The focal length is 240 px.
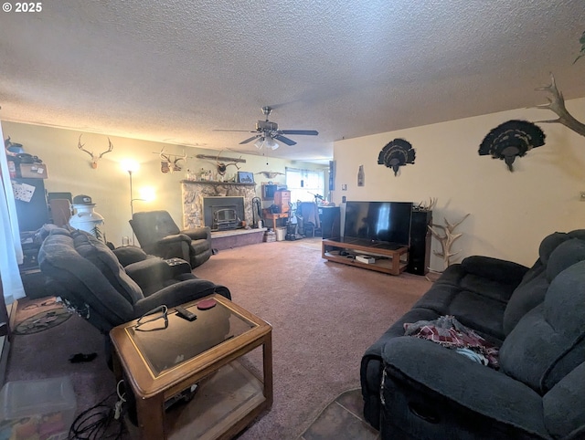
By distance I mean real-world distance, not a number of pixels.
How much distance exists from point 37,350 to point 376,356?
2.69 metres

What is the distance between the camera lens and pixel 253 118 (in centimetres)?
336

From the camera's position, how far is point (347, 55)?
1826 millimetres

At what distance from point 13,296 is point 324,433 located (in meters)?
2.84

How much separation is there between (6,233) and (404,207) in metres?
4.51

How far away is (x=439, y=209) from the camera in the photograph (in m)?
3.74

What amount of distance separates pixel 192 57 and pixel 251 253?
3793 millimetres

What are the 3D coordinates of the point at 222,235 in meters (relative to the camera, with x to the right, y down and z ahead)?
(-1.53, 0.35, 5.34)

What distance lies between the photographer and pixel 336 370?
177 centimetres

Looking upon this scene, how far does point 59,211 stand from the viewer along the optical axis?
11.9 ft

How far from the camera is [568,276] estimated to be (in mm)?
1053

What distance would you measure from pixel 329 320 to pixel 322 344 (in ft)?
1.29

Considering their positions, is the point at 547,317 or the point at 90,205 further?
the point at 90,205

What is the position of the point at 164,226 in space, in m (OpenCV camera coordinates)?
(-2.31, 0.12, 4.37)

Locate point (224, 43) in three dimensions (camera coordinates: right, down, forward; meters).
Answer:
(-0.47, -1.23, 1.69)

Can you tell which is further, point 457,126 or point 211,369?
point 457,126

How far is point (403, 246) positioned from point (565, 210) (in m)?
1.82

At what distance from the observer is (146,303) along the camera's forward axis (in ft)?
5.32

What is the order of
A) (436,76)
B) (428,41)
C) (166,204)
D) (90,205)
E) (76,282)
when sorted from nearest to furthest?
(76,282) → (428,41) → (436,76) → (90,205) → (166,204)

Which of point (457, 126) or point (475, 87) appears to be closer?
point (475, 87)

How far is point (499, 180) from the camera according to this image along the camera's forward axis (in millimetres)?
3230

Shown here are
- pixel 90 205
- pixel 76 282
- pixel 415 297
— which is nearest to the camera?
pixel 76 282

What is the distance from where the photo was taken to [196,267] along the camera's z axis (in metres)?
4.09
